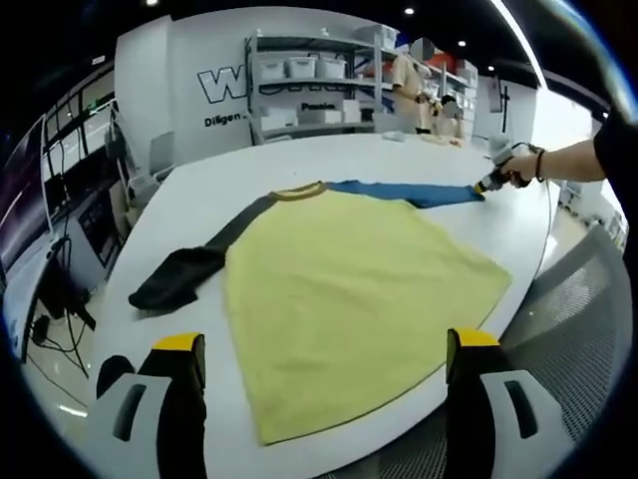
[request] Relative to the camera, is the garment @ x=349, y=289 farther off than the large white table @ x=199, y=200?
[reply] Nope
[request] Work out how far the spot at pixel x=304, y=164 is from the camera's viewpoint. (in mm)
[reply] It's about 653 millimeters away.
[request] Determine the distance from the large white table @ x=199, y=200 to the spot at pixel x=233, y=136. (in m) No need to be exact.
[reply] They're about 2.23 meters apart.
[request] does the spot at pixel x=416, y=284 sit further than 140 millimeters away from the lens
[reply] Yep
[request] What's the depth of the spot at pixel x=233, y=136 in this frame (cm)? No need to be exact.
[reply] It's 220 centimeters away.
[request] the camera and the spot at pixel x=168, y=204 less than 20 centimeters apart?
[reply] Nope
